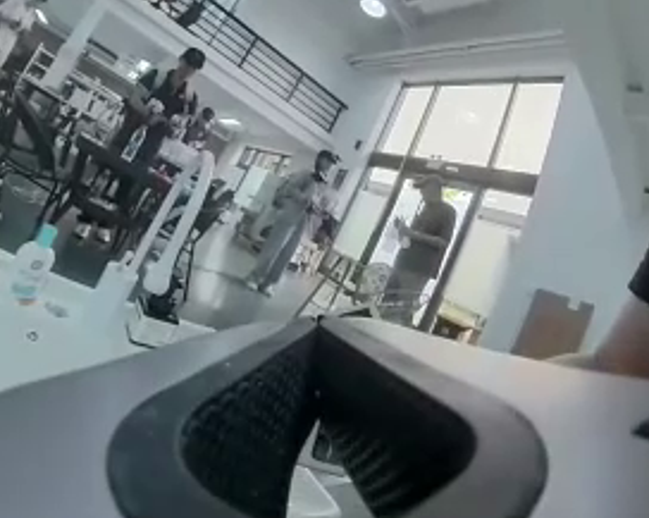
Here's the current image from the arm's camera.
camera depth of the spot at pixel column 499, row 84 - 4.5 metres.
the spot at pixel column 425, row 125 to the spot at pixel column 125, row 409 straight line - 6.0 metres.
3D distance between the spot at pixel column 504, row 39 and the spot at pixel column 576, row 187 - 2.2 metres.
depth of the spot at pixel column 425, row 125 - 5.4 metres.
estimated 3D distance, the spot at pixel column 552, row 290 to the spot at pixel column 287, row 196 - 2.8 metres.
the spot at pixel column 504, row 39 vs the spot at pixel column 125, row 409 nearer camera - The spot at pixel column 125, row 409.
